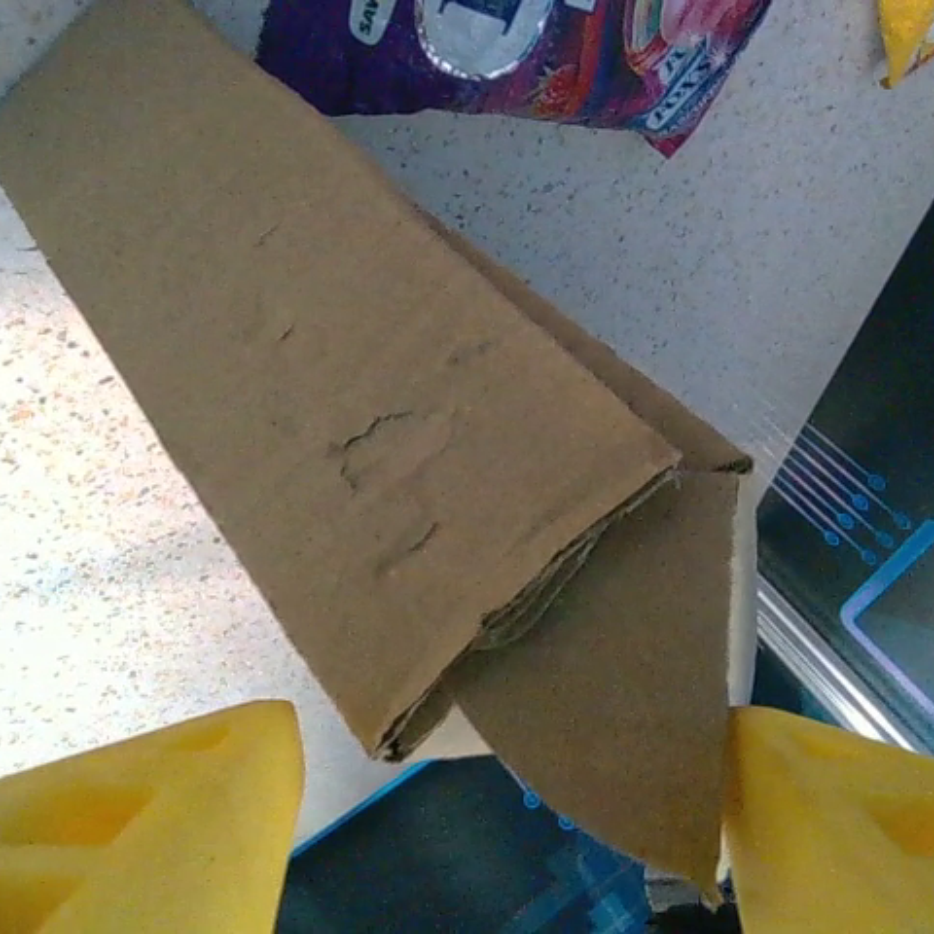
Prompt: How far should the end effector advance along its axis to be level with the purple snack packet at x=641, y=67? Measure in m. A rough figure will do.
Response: Projected onto the approach axis, the distance from the fingertips to the purple snack packet at x=641, y=67 comes to 0.18 m.

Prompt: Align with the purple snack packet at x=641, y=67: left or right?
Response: With respect to the fingers, the purple snack packet at x=641, y=67 is located on the right.

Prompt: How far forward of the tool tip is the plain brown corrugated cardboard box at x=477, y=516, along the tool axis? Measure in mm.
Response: Along the gripper's pointing direction, the plain brown corrugated cardboard box at x=477, y=516 lies ahead of the fingertips by 13 mm.

